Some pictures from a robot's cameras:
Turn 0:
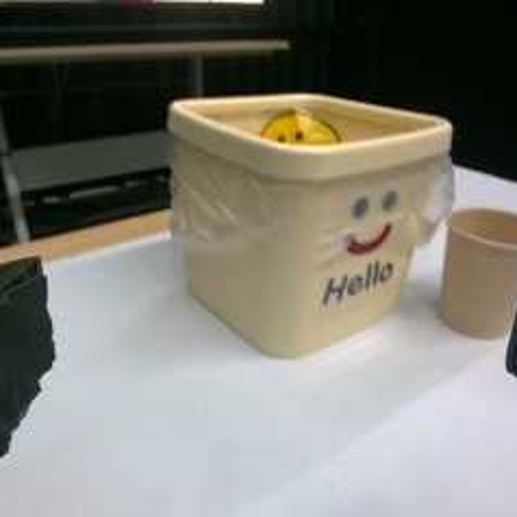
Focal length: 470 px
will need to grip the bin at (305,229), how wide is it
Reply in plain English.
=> 20.5 centimetres or so.
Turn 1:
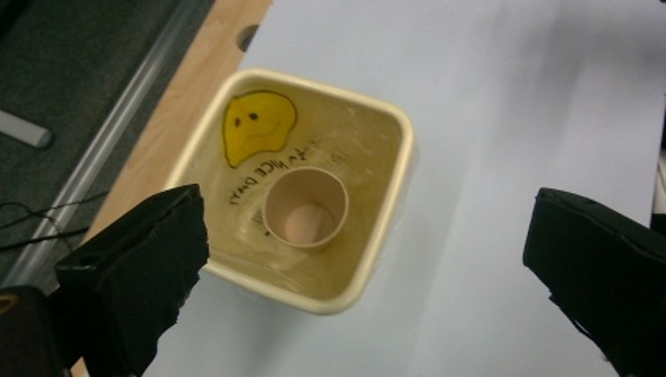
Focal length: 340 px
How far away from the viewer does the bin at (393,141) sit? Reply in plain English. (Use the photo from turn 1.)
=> That's 26.5 centimetres.
